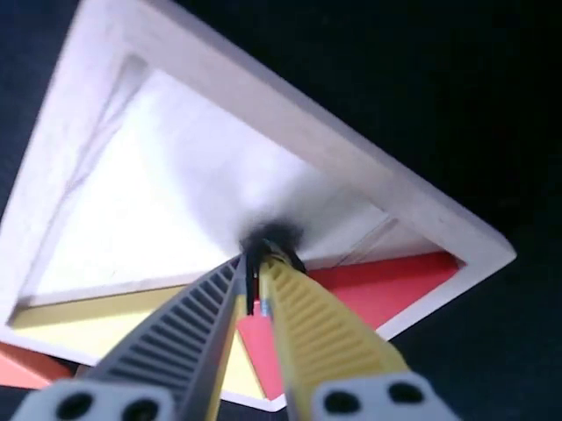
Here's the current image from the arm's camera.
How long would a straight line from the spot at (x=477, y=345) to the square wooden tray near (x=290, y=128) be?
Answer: approx. 11.7 centimetres
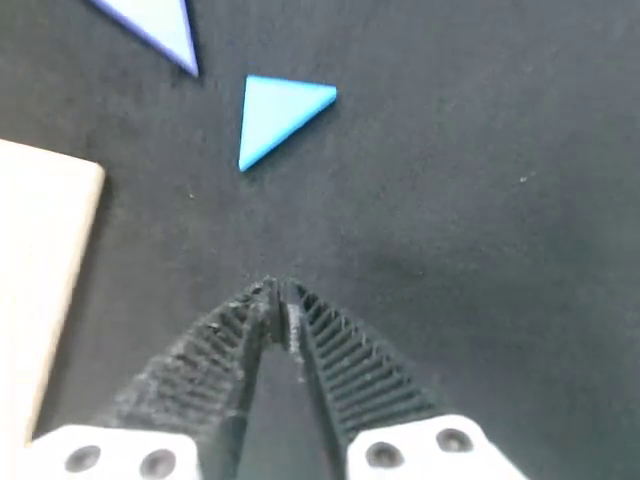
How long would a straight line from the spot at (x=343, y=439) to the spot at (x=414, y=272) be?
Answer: approx. 10.9 centimetres
